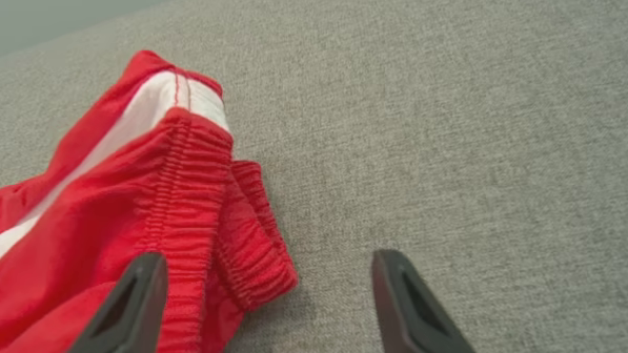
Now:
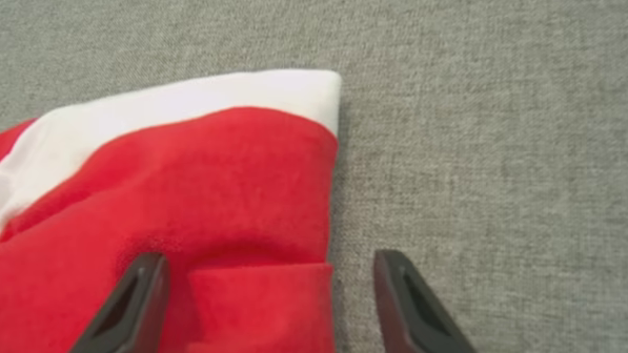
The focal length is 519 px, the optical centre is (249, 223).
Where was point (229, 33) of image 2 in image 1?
[10, 151]
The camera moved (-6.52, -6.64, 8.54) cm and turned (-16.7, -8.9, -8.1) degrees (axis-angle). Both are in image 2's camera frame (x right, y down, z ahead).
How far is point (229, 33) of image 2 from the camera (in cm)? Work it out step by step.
Same point in image 1: (10, 151)
Lens distortion: small
With the camera's turn undone = (10, 151) rotated by (16.7, 8.9, 8.1) degrees = (108, -35)
Disparity in x = 108 − 229 = -121 px
Pixels from centre = 108 − 249 = -141 px
Depth = (focal length × move right − pixels from centre × move ahead) ÷ disparity = (519 × (-6.52) − (-141) × 8.54) ÷ (-121) = (-3383.88 − (-1204.14)) ÷ (-121) = -2179.74 ÷ (-121) = 18.0 cm
